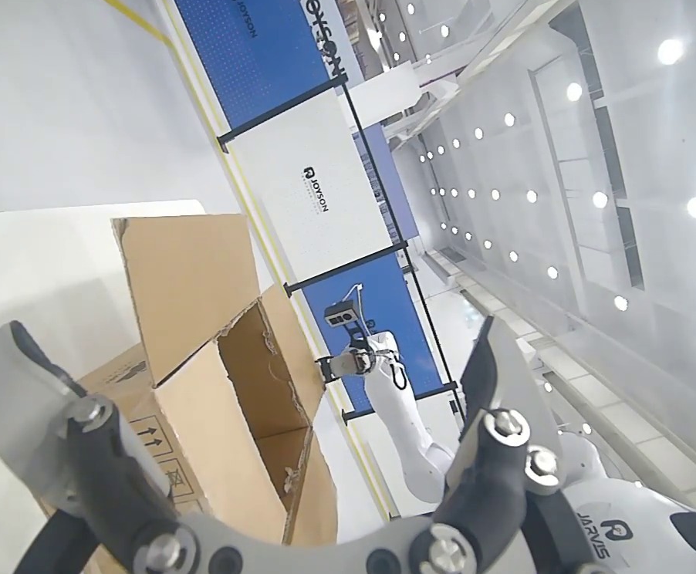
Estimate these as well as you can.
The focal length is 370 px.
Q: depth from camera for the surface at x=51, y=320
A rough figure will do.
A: The surface at x=51, y=320 appears at a camera distance of 1 ft.
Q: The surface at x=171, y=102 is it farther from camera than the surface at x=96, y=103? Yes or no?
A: yes
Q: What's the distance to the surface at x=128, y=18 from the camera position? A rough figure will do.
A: The surface at x=128, y=18 appears at a camera distance of 7 ft.
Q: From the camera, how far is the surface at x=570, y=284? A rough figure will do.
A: Judging by eye, the surface at x=570, y=284 is 21 ft from the camera.
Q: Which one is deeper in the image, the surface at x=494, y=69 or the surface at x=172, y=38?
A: Ranking the surface at x=172, y=38 and the surface at x=494, y=69 by depth, the farther comes out as the surface at x=494, y=69.
